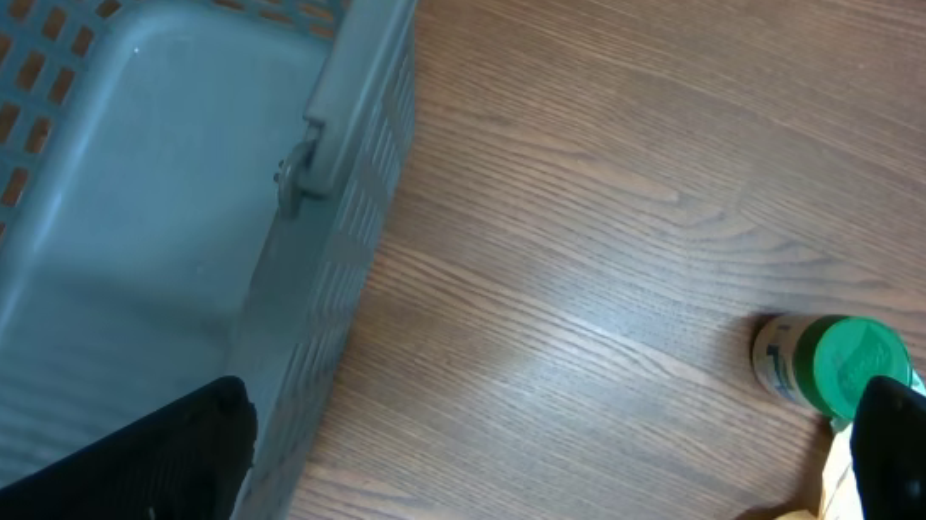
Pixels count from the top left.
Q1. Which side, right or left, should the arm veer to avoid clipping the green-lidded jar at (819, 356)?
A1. left

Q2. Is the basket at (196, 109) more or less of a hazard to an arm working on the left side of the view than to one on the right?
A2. more

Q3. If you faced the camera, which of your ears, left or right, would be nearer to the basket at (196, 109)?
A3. right

